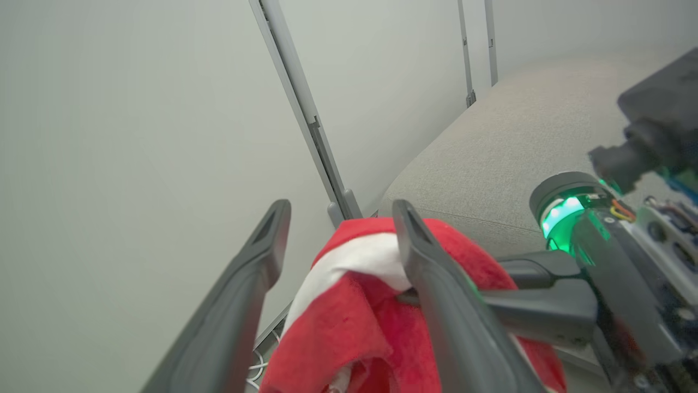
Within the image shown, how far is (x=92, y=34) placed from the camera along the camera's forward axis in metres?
0.406

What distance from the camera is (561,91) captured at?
0.664 m

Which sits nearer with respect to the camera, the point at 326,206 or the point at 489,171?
the point at 489,171

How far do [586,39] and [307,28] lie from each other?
3.746 feet

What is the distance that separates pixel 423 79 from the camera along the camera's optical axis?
1.136 metres

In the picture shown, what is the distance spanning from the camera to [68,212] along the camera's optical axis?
16.25 inches

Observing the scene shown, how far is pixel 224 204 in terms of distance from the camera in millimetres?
598

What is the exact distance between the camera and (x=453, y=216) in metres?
0.468

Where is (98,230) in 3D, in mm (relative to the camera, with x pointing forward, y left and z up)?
(444, 434, -72)

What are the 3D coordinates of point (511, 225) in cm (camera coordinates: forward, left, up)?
(40.3, -24.7, -5.6)

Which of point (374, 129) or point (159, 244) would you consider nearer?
point (159, 244)

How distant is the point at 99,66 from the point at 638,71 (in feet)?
3.946

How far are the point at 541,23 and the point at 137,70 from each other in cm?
146.5

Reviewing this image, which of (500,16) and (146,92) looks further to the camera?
(500,16)

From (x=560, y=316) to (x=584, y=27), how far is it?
1.436 meters

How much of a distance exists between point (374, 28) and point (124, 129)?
0.769 m

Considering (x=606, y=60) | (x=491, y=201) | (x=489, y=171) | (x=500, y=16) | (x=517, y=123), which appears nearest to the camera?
(x=491, y=201)

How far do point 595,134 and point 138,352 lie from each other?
965mm

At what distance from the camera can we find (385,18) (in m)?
0.909

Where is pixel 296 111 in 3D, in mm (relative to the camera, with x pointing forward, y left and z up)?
(708, 140, 205)

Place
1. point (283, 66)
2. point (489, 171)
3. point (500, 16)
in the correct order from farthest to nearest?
1. point (500, 16)
2. point (283, 66)
3. point (489, 171)

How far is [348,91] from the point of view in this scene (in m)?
0.830

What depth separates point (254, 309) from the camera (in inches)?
2.83
